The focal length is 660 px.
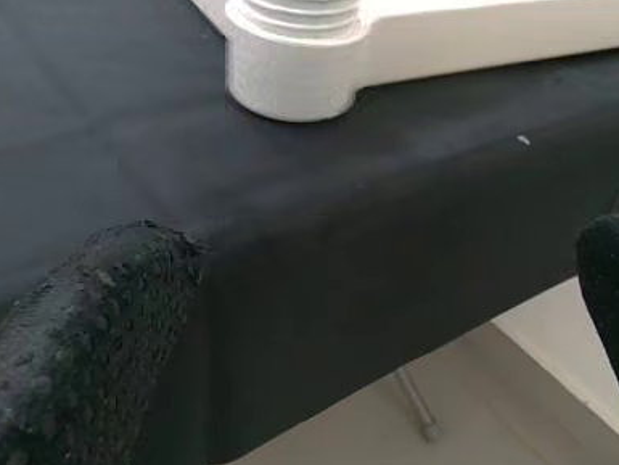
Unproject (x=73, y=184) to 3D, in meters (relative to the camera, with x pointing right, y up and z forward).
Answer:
(-0.072, 0.015, 0.201)

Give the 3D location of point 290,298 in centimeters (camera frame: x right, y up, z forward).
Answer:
(-0.6, -2.2, 22.3)

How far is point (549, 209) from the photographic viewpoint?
0.964 ft

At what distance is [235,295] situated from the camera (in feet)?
0.68

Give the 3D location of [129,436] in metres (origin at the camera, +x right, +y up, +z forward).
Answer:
(-0.021, -0.024, 0.080)

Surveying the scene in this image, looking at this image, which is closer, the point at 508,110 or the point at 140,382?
the point at 140,382

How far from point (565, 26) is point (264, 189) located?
7.04 inches

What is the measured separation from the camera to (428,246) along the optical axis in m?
0.26

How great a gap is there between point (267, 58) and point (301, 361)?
10.9 centimetres

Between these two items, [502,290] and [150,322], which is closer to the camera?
[150,322]

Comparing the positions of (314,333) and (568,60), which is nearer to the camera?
(314,333)

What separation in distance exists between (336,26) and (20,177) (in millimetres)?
113

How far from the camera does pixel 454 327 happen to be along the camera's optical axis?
29.6 centimetres

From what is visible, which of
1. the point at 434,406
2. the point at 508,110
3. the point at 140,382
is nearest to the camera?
the point at 140,382

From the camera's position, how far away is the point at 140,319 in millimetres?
79

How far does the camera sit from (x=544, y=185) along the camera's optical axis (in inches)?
11.11

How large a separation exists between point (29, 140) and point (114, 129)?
0.03 meters

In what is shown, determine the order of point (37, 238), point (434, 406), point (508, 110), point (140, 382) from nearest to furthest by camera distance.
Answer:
point (140, 382)
point (37, 238)
point (508, 110)
point (434, 406)

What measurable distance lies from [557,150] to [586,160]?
0.083 feet

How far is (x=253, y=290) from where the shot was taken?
21.1 cm

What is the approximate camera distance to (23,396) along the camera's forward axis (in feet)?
0.20

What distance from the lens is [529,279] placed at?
31.3cm

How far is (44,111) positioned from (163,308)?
6.53 inches
